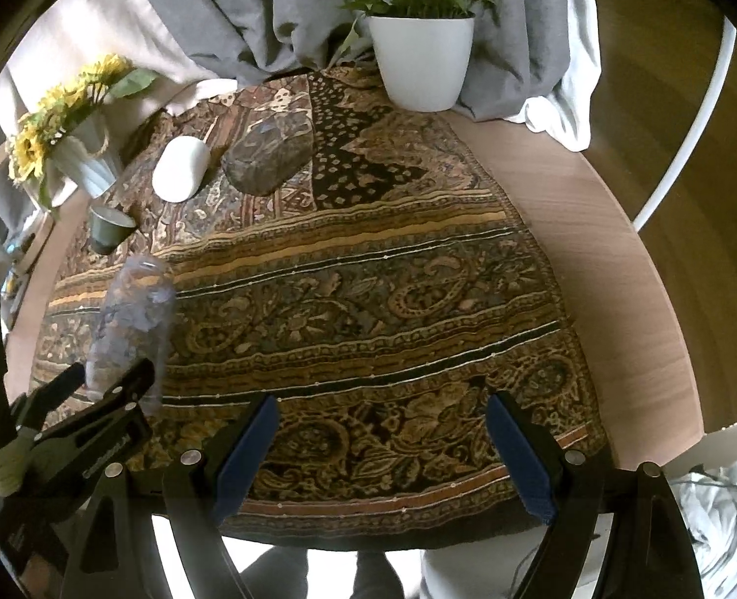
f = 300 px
Question: How much distance separates the camera from the surface at (170, 440), in millimeters? Number only.
Answer: 178

Question: Does the surface at (593, 172) or the surface at (576, 359) sit farther from the camera?
Answer: surface at (593, 172)

Question: whether the surface at (543, 467) is farther from the viewer than the surface at (544, 168)
Answer yes or no.
Answer: No

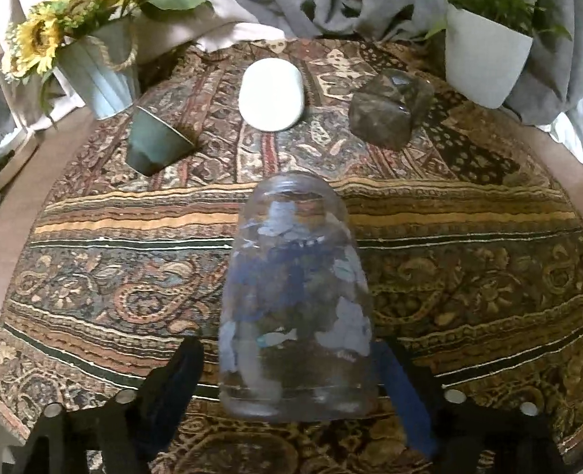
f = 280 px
Question: How much distance separates the camera from the surface at (378, 119), in millimeters? Number only.
Answer: 233

Question: Does the surface at (351, 302) or the surface at (171, 345) sit farther from the camera?
Answer: surface at (171, 345)

Question: whether the surface at (468, 69) is farther from the viewer than the surface at (231, 242)
Answer yes or no.
Answer: Yes

